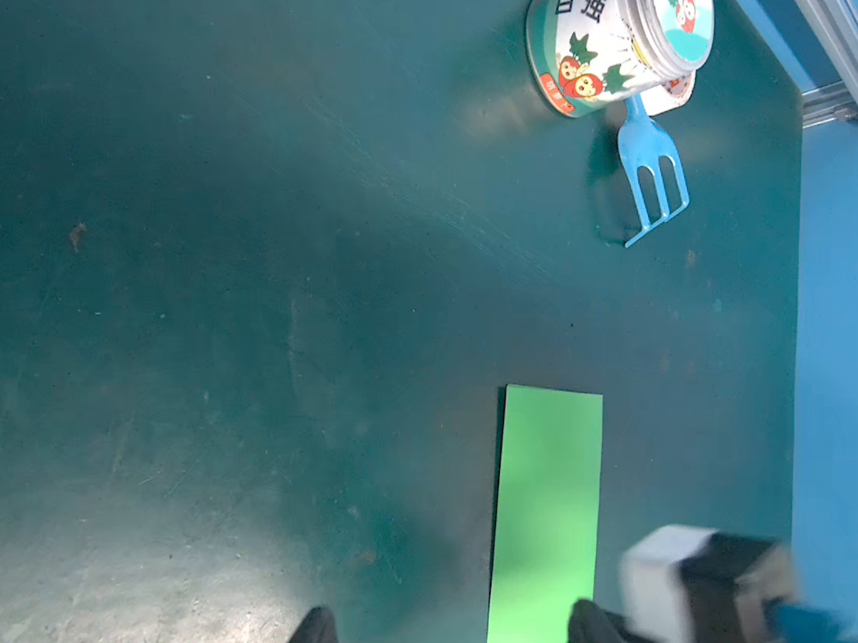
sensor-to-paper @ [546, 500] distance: 13.6 in
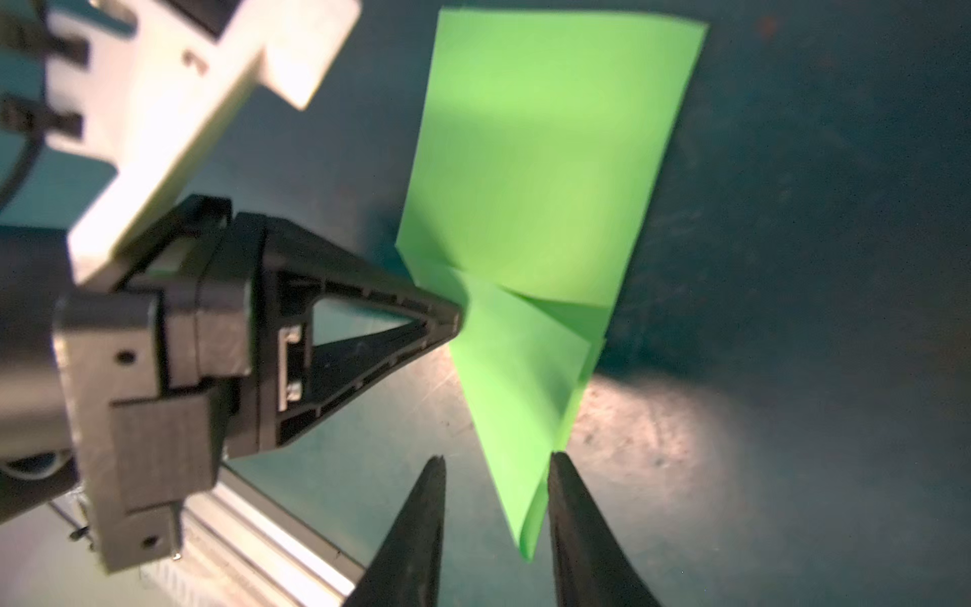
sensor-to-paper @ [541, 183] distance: 5.4 in
